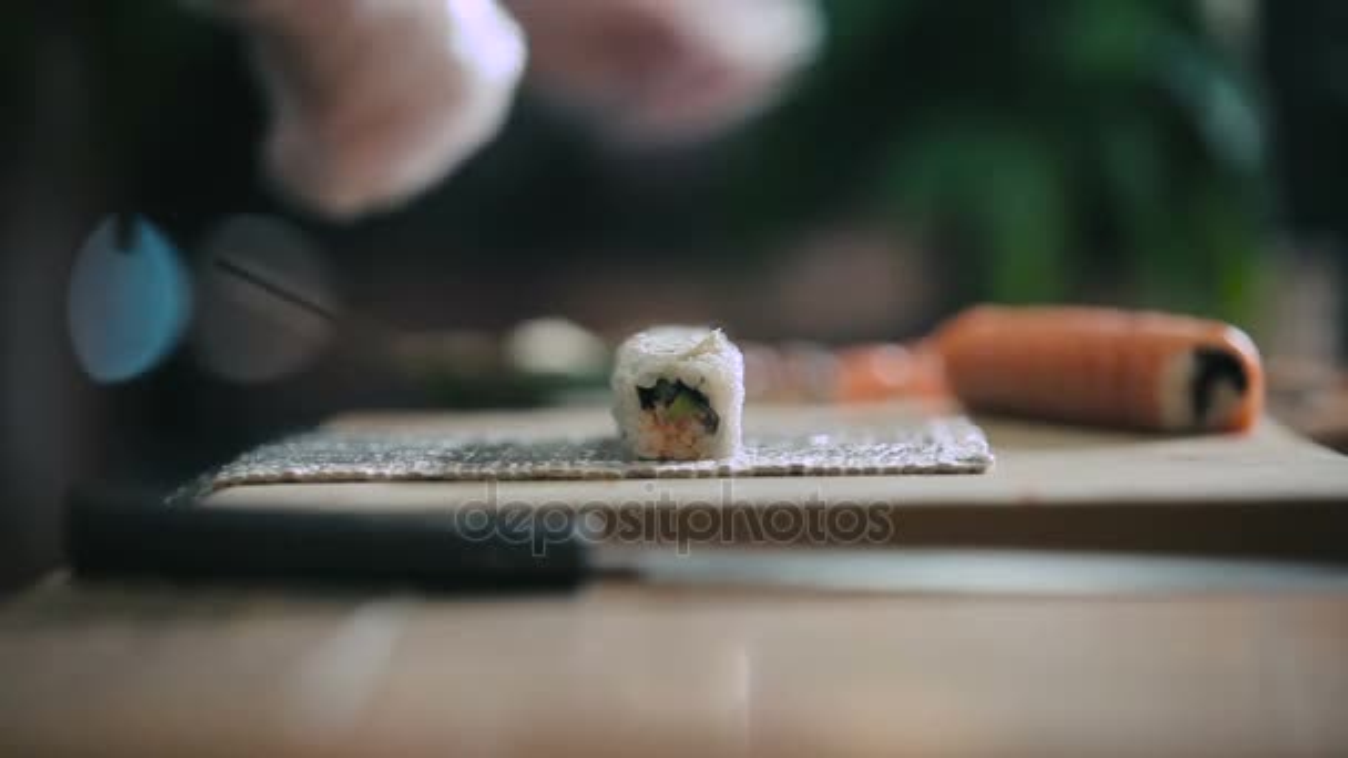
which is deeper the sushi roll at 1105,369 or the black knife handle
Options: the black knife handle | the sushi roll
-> the sushi roll
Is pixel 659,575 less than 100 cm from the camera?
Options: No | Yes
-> Yes
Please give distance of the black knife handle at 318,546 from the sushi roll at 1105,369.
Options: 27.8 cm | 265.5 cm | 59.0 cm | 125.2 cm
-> 27.8 cm
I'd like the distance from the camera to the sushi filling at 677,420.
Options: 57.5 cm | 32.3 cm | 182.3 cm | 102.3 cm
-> 57.5 cm
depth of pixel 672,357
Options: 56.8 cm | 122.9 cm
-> 56.8 cm
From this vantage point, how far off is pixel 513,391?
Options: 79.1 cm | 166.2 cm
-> 79.1 cm
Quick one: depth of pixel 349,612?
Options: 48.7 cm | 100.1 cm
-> 48.7 cm
